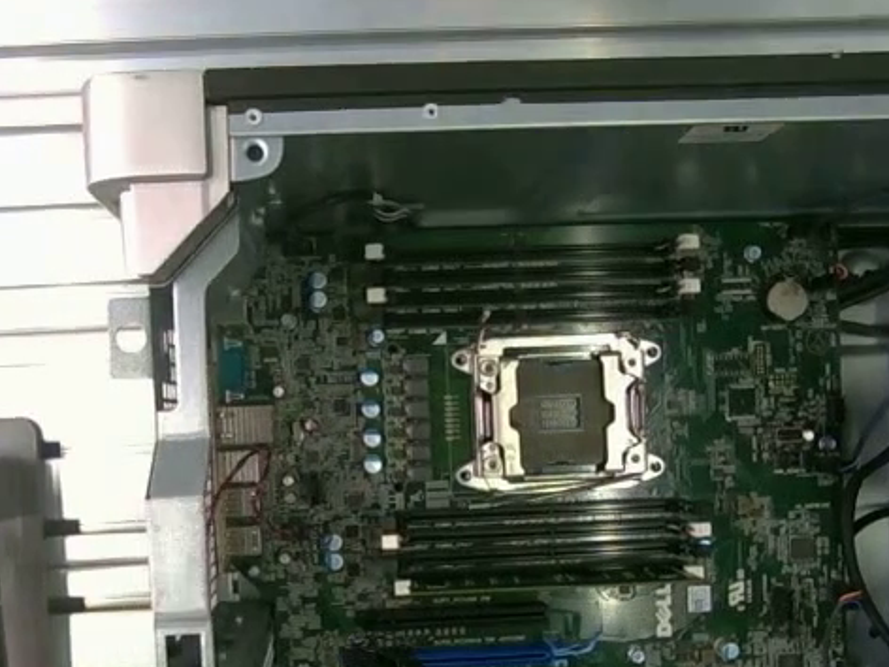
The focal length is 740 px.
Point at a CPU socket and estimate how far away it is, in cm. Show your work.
Location: (558, 398)
Endpoints: (475, 416), (644, 411)
Size in pixels = √((644 − 475)² + (416 − 411)²) = 169 px
Physical size ≈ 8.2 cm
Depth = focal length × physical size ÷ size in pixels = 740 × 8.2 ÷ 169 = 35.9 cm
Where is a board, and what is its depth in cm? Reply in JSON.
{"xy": [349, 520], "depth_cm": 35.9}
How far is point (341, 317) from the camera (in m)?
0.355
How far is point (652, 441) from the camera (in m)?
0.361
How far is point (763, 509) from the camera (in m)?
0.363
